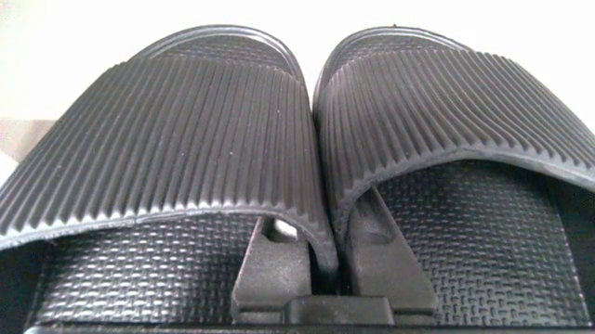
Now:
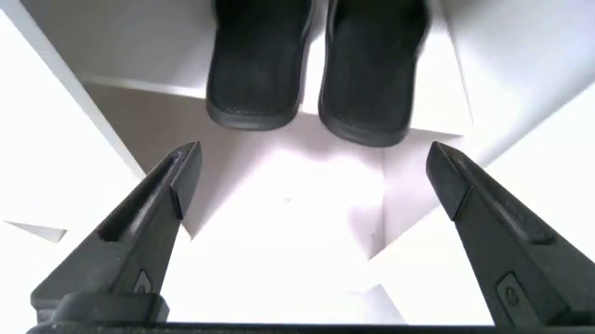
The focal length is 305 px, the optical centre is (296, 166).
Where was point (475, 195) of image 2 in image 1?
on the gripper
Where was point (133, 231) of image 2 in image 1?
on the gripper
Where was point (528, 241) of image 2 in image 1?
on the gripper
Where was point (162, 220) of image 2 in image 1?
on the gripper
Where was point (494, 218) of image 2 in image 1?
on the gripper
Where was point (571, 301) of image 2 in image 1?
on the gripper
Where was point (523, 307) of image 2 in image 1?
on the gripper
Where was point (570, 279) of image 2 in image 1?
on the gripper
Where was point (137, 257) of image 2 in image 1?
on the gripper
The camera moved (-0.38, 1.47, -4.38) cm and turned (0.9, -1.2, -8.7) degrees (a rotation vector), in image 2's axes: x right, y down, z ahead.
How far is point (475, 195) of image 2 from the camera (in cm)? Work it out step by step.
In image 1: it moves with the camera, so can't triangulate
Depth by eye ≈ 9.4 cm
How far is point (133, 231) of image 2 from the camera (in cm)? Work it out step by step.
In image 1: it moves with the camera, so can't triangulate
Depth by eye ≈ 7.7 cm
